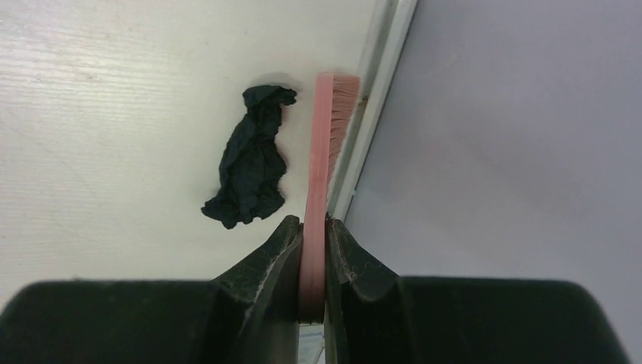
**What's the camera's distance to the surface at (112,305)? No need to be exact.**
0.03 m or so.

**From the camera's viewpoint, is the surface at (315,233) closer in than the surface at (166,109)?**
Yes.

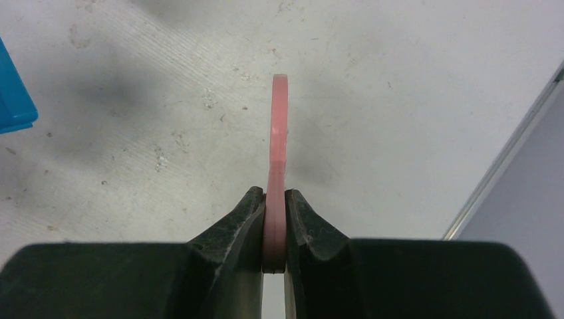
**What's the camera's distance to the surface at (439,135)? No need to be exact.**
0.37 m or so.

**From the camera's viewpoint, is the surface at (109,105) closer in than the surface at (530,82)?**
Yes.

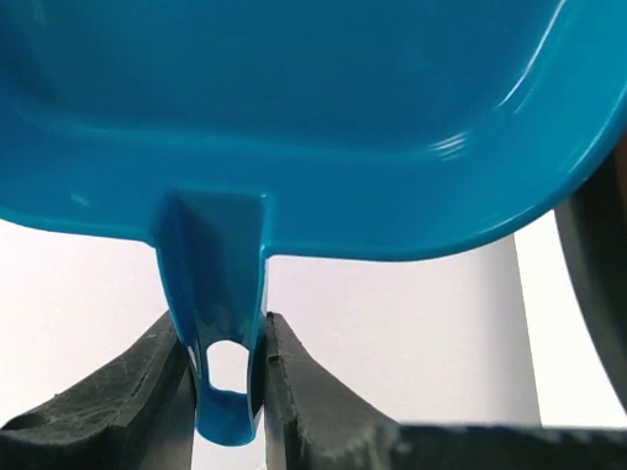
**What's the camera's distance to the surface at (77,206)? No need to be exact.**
0.09 m or so.

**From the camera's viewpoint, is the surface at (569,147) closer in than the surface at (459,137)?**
Yes.

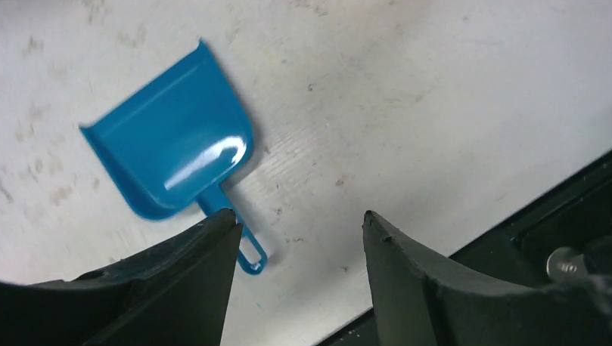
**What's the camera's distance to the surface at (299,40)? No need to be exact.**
0.27 m or so.

